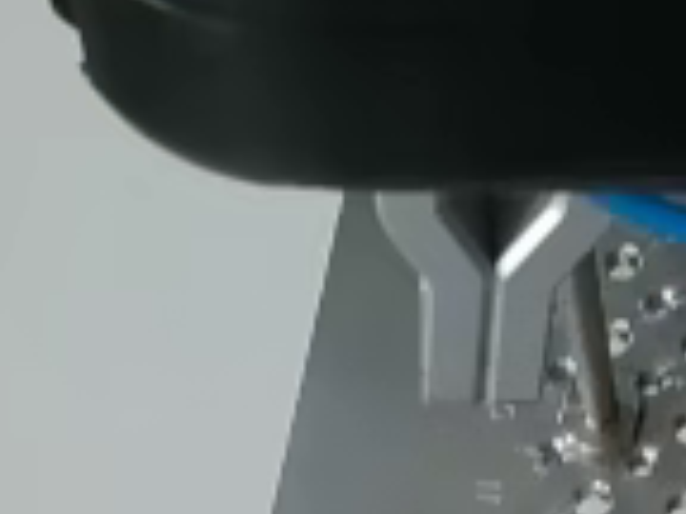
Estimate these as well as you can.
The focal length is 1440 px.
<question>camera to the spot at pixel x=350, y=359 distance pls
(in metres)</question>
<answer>Roughly 0.347 m</answer>
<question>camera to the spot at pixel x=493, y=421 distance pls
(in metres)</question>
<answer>Roughly 0.330 m</answer>
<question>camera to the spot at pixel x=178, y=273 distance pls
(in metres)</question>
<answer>Roughly 0.390 m</answer>
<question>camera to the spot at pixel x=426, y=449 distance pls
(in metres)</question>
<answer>Roughly 0.331 m</answer>
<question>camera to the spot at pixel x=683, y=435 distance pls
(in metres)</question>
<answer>Roughly 0.324 m</answer>
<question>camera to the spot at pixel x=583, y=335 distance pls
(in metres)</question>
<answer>Roughly 0.283 m</answer>
